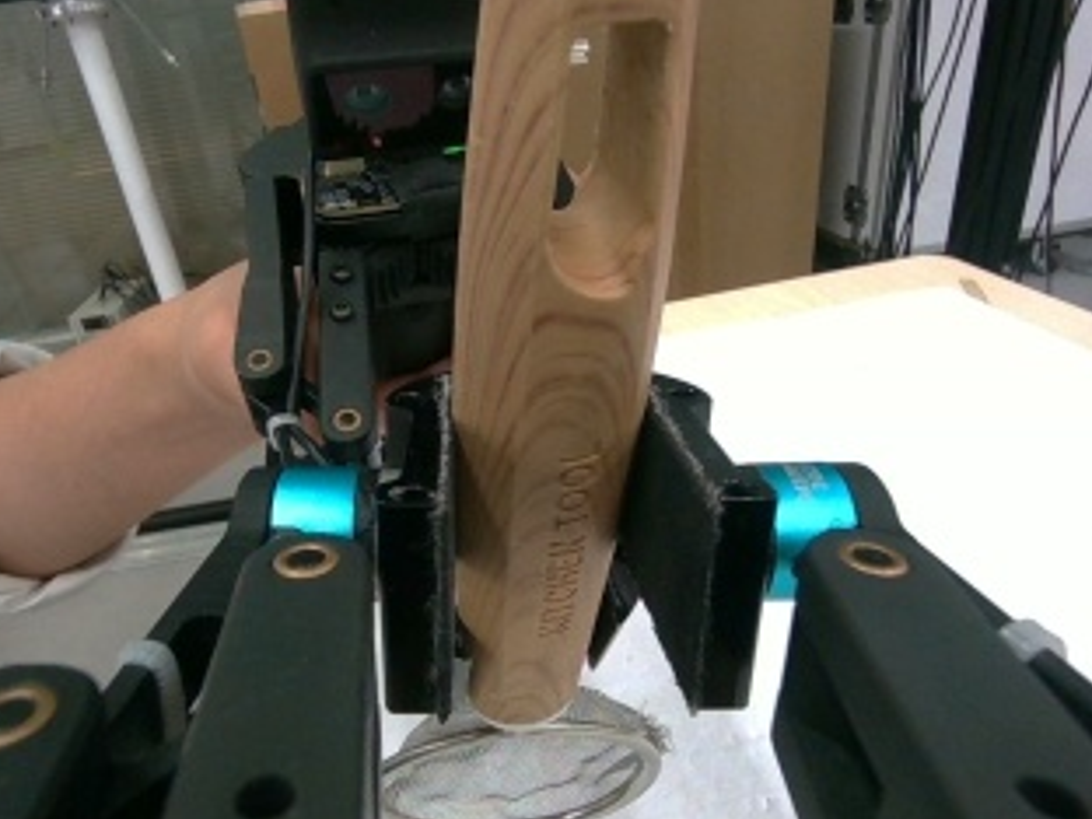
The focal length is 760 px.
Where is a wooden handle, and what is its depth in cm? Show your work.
Location: (561, 274)
Edges: (457, 344), (649, 361)
Apparent span = √((649 − 457)² + (361 − 344)²) = 193 px
True span ≈ 2.2 cm
Distance = focal length × true span / apparent span = 760 × 2.2 / 193 = 8.7 cm
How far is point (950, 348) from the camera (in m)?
0.509
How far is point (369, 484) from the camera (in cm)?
8.4
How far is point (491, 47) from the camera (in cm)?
7.0
